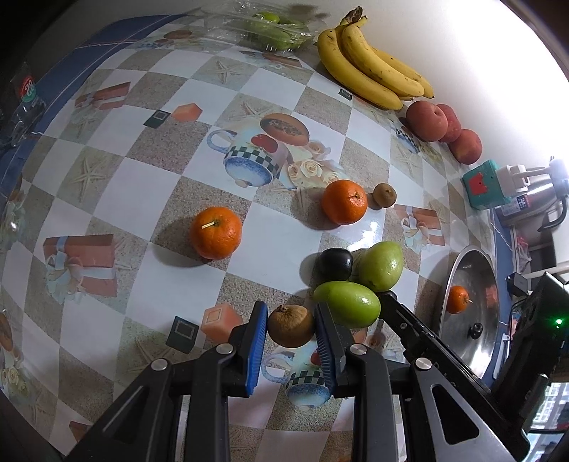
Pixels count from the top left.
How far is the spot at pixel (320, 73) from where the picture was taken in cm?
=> Around 24.1 centimetres.
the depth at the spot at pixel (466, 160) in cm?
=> Around 30.9 centimetres.
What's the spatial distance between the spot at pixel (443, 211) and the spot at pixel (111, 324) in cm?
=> Around 40.6 centimetres.
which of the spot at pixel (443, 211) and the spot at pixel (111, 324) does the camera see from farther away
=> The spot at pixel (443, 211).
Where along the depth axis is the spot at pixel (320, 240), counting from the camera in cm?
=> Around 18.9 centimetres.
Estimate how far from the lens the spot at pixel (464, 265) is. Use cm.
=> Around 24.8 centimetres.
